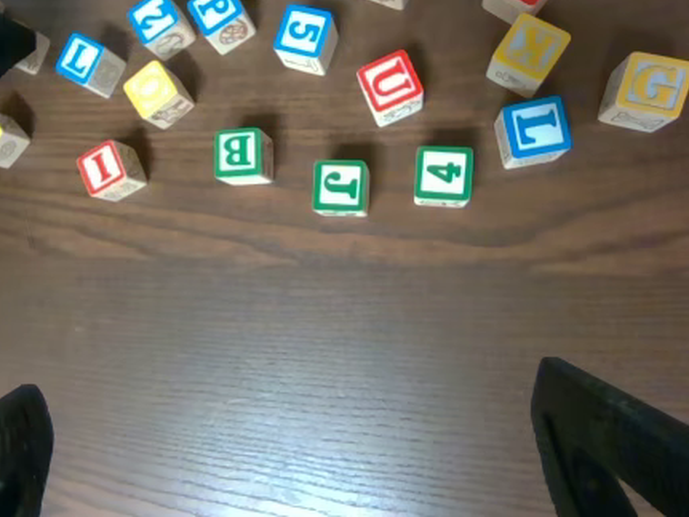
**Question:** If someone at the camera is told to take the rightmost of the two, which do they pick, the yellow cube at (651, 79) or the fish-picture cube at (306, 37)?
**Answer:** the yellow cube

**Question:** Within the frame, could more equal-width items be lined up side by side to the left of the yellow cube at (651, 79) than to its right?
**Answer:** yes

